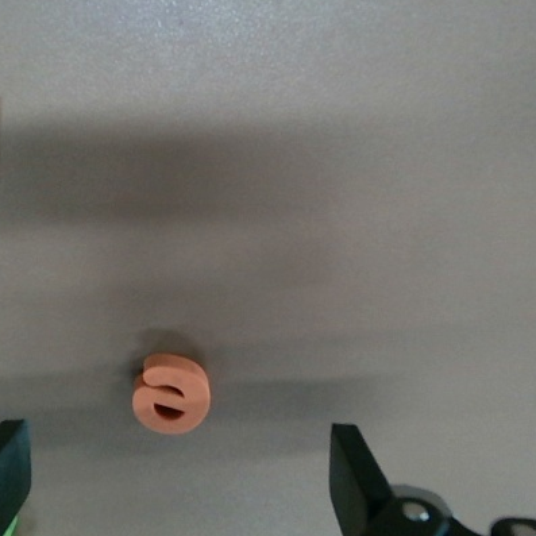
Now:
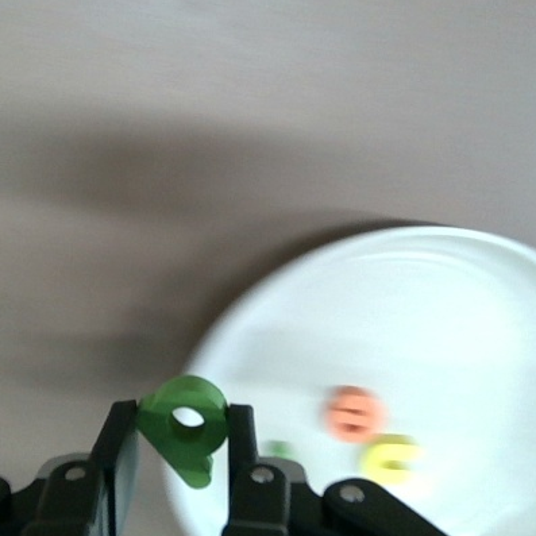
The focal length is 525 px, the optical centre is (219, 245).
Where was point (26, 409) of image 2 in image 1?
[493, 253]
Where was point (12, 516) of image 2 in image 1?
on the gripper
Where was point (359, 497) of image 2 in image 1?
on the gripper
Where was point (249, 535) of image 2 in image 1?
on the gripper
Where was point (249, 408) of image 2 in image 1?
on the gripper
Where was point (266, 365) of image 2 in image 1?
out of view
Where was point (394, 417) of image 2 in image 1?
out of view
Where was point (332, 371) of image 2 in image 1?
out of view
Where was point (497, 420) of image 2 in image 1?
out of view
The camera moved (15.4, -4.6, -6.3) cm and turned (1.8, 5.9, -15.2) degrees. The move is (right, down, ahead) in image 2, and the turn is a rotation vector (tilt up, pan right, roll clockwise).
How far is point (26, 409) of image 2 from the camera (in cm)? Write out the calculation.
Same point in image 1: (493, 253)
Lens distortion: small
Corrected for the turn = (493, 253) rotated by (-1.8, -5.9, 15.2) degrees = (416, 330)
Shift in x = 416 - 26 = 390 px
Pixels from centre = 416 - 219 = 197 px
Depth = (focal length · move right - pixels from centre · move ahead) / shift = (525 · 15.4 - 197 · (-6.3)) / 390 = (8085 - (-1241.1)) / 390 = 9326.1 / 390 = 23.9 cm
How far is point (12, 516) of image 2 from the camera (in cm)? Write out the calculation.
Same point in image 1: it moves with the camera, so can't triangulate
Depth ≈ 11.0 cm
